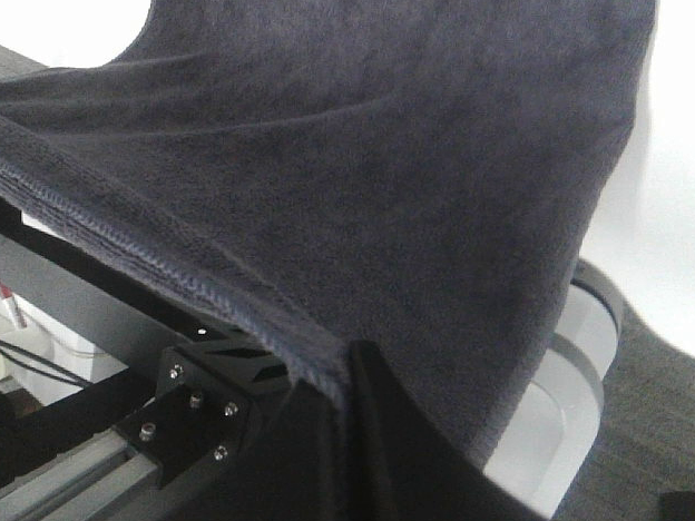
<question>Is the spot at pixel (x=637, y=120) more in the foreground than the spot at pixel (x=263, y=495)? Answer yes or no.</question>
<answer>No.</answer>
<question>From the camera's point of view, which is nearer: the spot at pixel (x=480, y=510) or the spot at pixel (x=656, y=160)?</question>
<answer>The spot at pixel (x=480, y=510).</answer>
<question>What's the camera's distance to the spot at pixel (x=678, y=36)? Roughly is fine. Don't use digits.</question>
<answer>Twenty-four centimetres.</answer>
